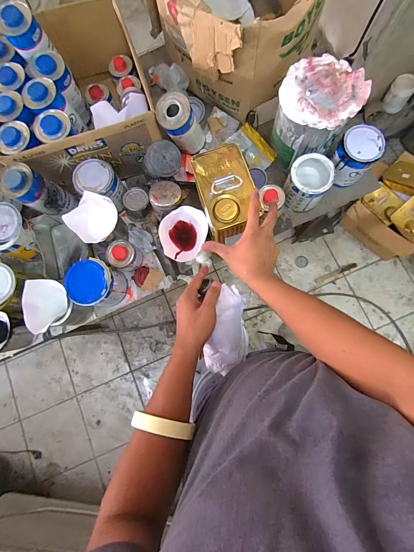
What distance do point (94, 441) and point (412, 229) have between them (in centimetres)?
175.2

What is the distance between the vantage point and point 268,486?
23.9 cm

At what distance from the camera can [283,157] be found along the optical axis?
27.66 inches

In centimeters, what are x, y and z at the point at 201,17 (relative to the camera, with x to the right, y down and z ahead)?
(-1.2, -54.3, 52.5)

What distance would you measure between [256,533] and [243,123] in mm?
870

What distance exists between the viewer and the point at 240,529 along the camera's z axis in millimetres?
205

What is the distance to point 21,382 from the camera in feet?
4.910

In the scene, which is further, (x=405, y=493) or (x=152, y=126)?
(x=152, y=126)

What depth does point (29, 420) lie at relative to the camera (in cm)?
147.0

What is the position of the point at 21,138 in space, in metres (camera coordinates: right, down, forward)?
(-0.433, -0.323, 0.604)

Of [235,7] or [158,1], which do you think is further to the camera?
[235,7]

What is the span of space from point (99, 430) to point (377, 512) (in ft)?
4.989

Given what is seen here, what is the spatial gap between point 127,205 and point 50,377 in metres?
1.227

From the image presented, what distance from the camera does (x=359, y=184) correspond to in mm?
750

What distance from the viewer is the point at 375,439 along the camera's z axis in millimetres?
258

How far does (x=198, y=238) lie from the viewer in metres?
0.631

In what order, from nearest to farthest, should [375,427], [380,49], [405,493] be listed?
[405,493] < [375,427] < [380,49]

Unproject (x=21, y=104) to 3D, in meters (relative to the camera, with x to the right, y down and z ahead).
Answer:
(-0.457, -0.425, 0.630)

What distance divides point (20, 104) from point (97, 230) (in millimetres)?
361

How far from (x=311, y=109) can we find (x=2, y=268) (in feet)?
2.496

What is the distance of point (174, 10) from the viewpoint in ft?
1.864

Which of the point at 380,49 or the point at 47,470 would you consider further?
the point at 47,470

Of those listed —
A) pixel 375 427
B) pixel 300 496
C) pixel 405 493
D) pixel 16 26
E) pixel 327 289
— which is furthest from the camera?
pixel 327 289
